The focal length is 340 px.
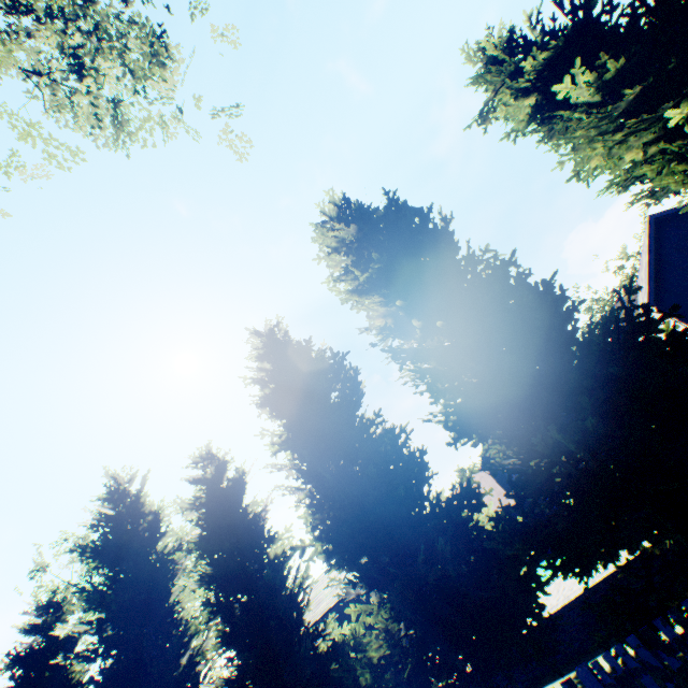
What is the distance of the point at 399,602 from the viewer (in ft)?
20.7

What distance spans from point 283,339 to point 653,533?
11051 millimetres

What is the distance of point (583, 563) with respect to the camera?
547 cm

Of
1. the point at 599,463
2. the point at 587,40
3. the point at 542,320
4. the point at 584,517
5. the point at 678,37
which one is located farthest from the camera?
the point at 587,40

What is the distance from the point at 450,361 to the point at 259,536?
27.8 feet

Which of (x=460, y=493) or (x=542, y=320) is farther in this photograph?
(x=460, y=493)

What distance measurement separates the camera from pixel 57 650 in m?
15.2

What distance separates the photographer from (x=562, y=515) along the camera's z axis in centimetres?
582

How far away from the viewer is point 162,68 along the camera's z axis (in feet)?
27.6

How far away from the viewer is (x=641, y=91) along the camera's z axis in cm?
737

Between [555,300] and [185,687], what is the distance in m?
15.6

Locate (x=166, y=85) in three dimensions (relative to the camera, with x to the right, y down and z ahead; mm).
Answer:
(-4344, -6312, 8398)

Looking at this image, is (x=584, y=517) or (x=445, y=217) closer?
(x=584, y=517)

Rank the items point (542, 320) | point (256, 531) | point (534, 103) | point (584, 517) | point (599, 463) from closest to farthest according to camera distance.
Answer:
point (599, 463) < point (584, 517) < point (542, 320) < point (534, 103) < point (256, 531)

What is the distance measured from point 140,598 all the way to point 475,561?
40.8 ft

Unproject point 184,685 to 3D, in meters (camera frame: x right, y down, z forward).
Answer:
(-5.42, 11.58, 11.67)

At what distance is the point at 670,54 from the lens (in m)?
6.73

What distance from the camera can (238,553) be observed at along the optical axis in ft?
35.3

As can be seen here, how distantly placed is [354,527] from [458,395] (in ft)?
12.4

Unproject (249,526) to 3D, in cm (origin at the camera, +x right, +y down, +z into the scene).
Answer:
(-295, 571, 1078)

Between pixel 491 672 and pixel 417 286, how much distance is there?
7.62 m

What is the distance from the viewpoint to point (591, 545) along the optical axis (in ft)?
15.5
